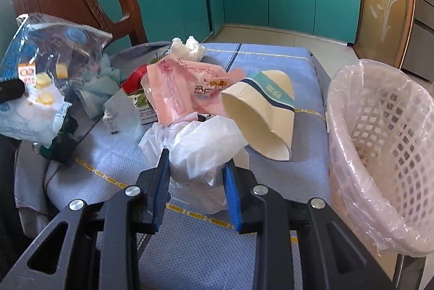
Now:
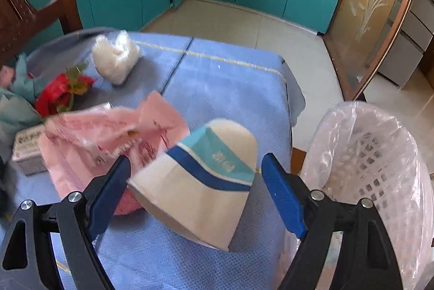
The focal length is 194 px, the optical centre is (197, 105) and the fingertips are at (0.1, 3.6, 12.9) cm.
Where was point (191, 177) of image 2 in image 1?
[257, 92]
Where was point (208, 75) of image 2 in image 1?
[257, 64]
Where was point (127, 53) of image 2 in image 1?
[197, 49]
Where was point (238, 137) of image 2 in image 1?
[279, 77]
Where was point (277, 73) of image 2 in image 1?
[306, 59]
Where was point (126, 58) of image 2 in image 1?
[196, 52]
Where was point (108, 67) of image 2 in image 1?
[184, 57]
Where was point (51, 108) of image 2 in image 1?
[140, 84]
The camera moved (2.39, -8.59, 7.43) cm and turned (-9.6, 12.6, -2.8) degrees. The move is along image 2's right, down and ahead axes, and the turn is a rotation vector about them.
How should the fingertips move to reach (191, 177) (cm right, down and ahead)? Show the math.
Match in image 1: (257, 92)
Lens distortion: small
Without the rotation = (257, 92) rotated by (9.6, -12.6, 2.8) degrees = (215, 62)
Disparity in y = 62 - 177 = -115 px
Pixels from centre = 62 - 105 = -43 px
Depth = (focal length * move down - pixels from centre * move ahead) / disparity = (194 * (-8.59) - (-43) * 7.43) / (-115) = (-1666.46 - (-319.49)) / (-115) = -1346.97 / (-115) = 11.7 cm
Right of the camera ≈ -0.4 cm
Down from the camera ≈ 4.6 cm
From the fingertips = (right, down, depth) - fingertips = (-0.4, 4.6, 11.7) - (0.1, 3.6, 12.9) = (-0.5, 1.0, -1.2) cm
Between the fingers? yes
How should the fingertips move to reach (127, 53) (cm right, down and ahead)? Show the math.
Match in image 1: (197, 49)
Lens distortion: small
Without the rotation = (197, 49) rotated by (9.6, -12.6, 2.8) degrees = (156, 9)
Disparity in y = 9 - 53 = -44 px
Pixels from centre = 9 - 105 = -96 px
Depth = (focal length * move down - pixels from centre * move ahead) / disparity = (194 * (-8.59) - (-96) * 7.43) / (-44) = (-1666.46 - (-713.28)) / (-44) = -953.18 / (-44) = 21.7 cm
Right of the camera ≈ -8.5 cm
Down from the camera ≈ -6.3 cm
From the fingertips = (right, down, depth) - fingertips = (-8.5, -6.3, 21.7) - (0.1, 3.6, 12.9) = (-8.6, -9.9, 8.8) cm
Between the fingers? no
